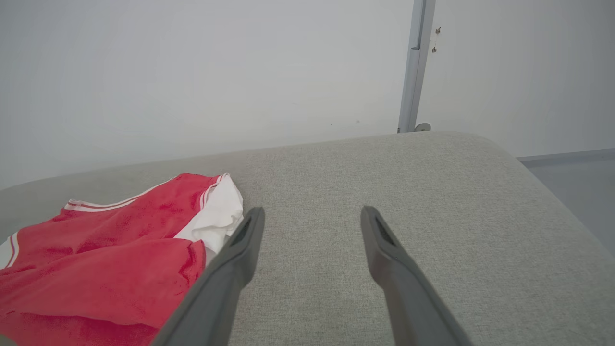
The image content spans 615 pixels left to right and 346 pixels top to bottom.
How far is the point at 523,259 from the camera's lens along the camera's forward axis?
22.7 cm

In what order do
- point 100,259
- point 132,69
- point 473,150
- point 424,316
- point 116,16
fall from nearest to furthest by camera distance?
point 424,316 → point 100,259 → point 473,150 → point 116,16 → point 132,69

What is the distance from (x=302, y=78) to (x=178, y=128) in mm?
324

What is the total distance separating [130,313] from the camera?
180 mm

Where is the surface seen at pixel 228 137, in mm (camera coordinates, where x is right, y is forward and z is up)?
(-197, 601, 88)

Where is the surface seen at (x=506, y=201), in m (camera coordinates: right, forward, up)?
(0.239, 0.283, -0.034)

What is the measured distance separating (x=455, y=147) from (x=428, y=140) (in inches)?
1.67

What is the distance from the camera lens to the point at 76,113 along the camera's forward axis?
1.789ft

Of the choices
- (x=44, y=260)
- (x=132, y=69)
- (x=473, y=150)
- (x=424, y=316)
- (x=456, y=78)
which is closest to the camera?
(x=424, y=316)

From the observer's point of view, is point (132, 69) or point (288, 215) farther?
point (132, 69)

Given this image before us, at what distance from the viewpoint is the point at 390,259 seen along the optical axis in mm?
82

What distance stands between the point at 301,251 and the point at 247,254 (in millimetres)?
184

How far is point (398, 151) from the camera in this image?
15.18 inches

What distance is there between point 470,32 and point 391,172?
437 mm

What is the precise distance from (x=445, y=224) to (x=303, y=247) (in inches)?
6.32

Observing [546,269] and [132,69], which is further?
[132,69]

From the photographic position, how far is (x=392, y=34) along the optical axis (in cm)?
46.8

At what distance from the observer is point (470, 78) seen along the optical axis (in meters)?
0.589

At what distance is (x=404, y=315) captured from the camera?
64 mm

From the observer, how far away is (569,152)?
0.740 metres

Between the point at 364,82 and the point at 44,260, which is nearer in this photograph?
the point at 44,260

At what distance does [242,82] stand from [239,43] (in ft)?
0.255

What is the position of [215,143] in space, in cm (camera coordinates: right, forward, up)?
(-23.5, 60.9, 7.4)
